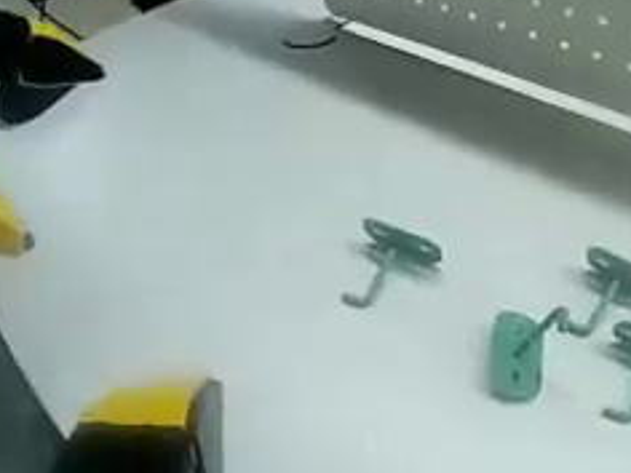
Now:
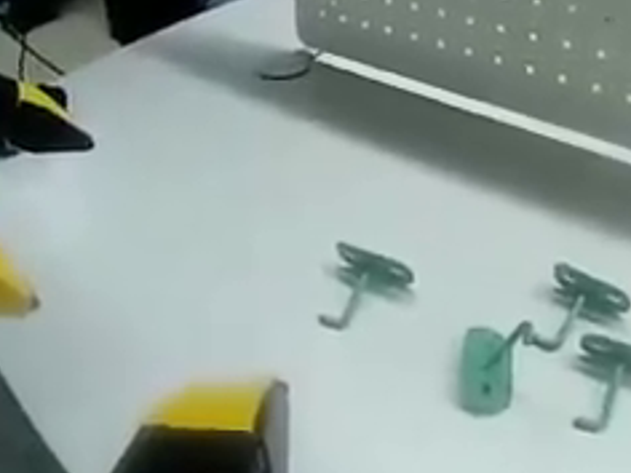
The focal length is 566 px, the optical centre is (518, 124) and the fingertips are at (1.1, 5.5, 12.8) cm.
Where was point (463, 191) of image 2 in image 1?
[495, 169]
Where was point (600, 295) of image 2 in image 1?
out of view
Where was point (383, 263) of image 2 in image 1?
[411, 240]
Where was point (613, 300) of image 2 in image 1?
out of view
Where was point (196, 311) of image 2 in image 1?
[212, 283]
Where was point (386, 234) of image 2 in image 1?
[414, 210]
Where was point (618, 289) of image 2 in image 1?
out of view
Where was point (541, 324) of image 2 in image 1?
[575, 310]
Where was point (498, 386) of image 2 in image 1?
[528, 373]
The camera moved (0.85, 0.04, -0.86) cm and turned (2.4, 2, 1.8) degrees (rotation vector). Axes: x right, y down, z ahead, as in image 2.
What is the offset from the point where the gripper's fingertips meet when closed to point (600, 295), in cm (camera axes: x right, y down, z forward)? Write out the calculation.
Match in image 1: out of view, so can't triangulate
Depth ≈ 27.7 cm
Right of the camera ≈ 4.2 cm
Down from the camera ≈ 8.7 cm
From the fingertips = (right, down, depth) − fingertips = (4.2, 8.7, 27.7) − (1.1, 5.5, 12.8) = (3.1, 3.2, 14.9) cm
Would the fingertips close on that exact spot? no
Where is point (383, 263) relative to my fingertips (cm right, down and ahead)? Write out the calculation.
Match in image 1: (411, 240)
Lens distortion: too large to triangulate
Depth ≈ 27.5 cm
Right of the camera ≈ -6.8 cm
Down from the camera ≈ 7.1 cm
From the fingertips = (right, down, depth) − fingertips = (-6.8, 7.1, 27.5) − (1.1, 5.5, 12.8) = (-7.9, 1.6, 14.7) cm
Would the fingertips close on that exact spot? no
